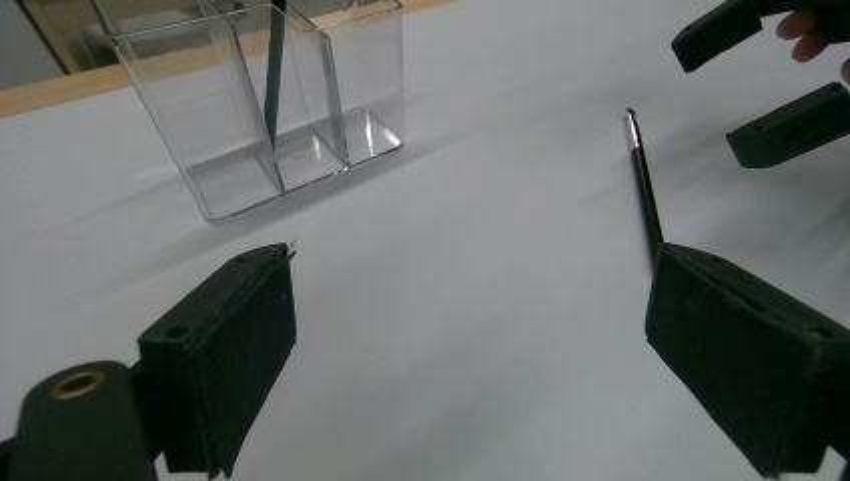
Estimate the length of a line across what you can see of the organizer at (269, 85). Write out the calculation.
Physical span ≈ 13.0 cm
Edges: (147, 110), (401, 110)
Span in the image = 401 - 147 = 254 px
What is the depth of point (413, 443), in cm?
16.1
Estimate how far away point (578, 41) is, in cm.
38.8
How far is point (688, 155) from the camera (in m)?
0.278
